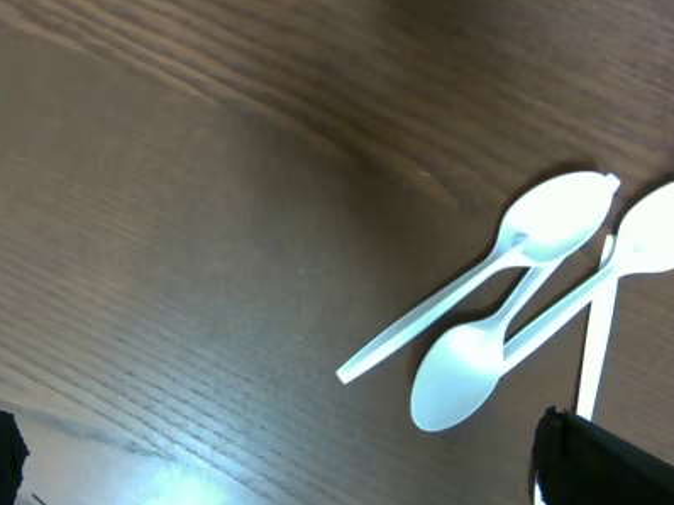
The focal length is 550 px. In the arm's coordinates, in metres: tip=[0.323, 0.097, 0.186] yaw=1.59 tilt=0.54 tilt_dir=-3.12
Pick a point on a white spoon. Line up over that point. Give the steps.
White spoon: at (556, 217)
Spot straight below the gripper: (269, 341)
Offset right in the picture ≈ 0.150 m
Offset up in the picture ≈ 0.066 m
Picture right, in the arm's axes = (cos(yaw), sin(yaw)) = (cos(1.59), sin(1.59)) = (-0.019, 1.000)
Picture up, in the arm's axes = (-sin(yaw), cos(yaw)) = (-1.000, -0.019)
Move = offset right × picture right + offset up × picture up = 0.150 × (-0.019, 1.000) + 0.066 × (-1.000, -0.019) = (-0.069, 0.149) m
New position = tip + move = (0.323, 0.097) + (-0.069, 0.149) = (0.254, 0.246) m
Distance to move = √((-0.069)² + 0.149²) = 0.164 m
Lined up already (within 0.02 m)? 0.164 ≥ 0.02, so no
